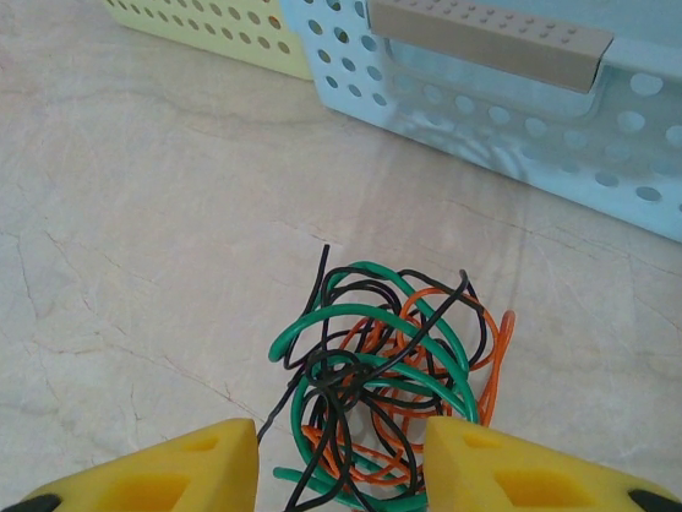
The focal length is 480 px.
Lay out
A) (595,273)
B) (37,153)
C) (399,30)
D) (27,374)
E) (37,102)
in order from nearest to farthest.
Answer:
1. (399,30)
2. (595,273)
3. (27,374)
4. (37,153)
5. (37,102)

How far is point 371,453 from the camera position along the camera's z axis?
0.526ft

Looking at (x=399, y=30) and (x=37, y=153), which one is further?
(x=37, y=153)

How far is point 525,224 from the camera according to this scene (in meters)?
0.20

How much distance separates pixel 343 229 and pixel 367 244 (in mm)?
15

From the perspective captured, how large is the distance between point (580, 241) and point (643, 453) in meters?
0.08

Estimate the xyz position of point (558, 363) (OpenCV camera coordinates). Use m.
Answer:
(0.078, 0.038, 0.172)

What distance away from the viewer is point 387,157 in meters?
0.24

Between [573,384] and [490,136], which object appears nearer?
[573,384]

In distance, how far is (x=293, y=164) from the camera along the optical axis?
0.814 feet

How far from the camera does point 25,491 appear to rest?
0.603ft

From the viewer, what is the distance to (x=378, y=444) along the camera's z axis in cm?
16.9

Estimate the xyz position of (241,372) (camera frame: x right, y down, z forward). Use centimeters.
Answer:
(-4.0, 4.7, 19.3)

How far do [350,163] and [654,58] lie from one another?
5.43 inches

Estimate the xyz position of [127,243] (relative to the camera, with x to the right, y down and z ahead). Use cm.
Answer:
(-10.8, -0.7, 24.2)

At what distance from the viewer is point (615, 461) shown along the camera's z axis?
0.502 ft

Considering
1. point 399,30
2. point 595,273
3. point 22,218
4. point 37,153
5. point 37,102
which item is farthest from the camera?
point 37,102

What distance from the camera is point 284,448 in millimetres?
174

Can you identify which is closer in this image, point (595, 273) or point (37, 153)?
point (595, 273)

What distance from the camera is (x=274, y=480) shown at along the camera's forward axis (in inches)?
6.65

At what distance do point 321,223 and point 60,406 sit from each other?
0.453 ft

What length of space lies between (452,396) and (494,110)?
109mm
